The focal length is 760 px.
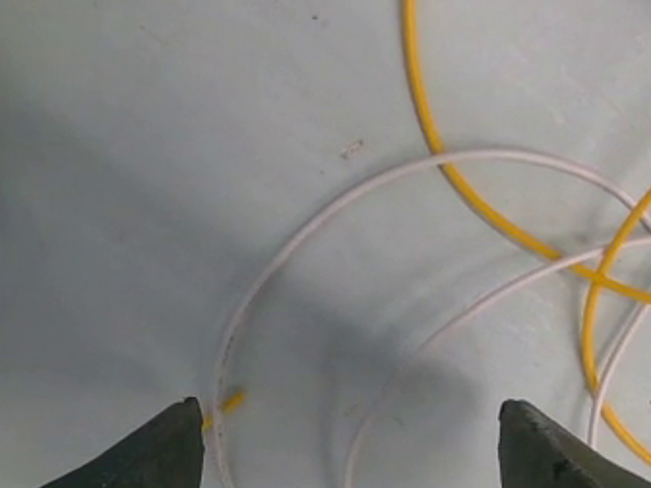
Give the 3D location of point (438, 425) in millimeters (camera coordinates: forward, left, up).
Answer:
(161, -25, -39)

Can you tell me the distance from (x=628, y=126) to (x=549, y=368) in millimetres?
52

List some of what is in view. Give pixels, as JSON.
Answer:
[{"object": "white cable", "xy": [258, 279]}]

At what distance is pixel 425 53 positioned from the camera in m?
0.15

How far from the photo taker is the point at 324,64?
0.15m

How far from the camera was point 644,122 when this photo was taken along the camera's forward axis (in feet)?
0.49

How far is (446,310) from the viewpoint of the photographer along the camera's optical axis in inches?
6.14

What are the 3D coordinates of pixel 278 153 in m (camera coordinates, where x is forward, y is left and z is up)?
(0.150, 0.009, 0.017)

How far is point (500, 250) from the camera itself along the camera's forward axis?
6.04 inches

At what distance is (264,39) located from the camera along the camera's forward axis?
0.15 meters

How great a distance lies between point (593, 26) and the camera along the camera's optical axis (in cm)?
14.5

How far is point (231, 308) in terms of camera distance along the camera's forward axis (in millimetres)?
156

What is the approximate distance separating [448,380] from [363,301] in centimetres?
2.5

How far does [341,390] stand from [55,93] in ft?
0.27
